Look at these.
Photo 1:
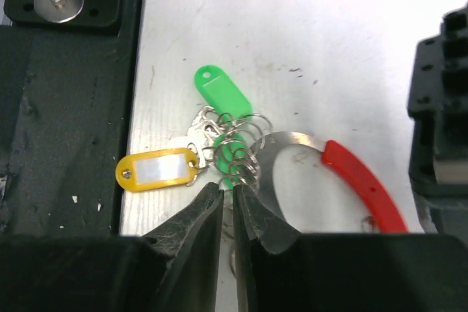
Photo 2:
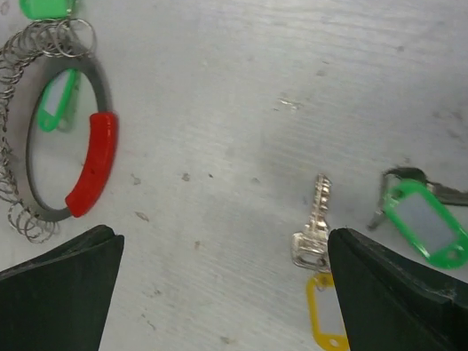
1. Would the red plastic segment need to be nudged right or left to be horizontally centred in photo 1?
left
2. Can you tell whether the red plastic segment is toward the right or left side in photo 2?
left
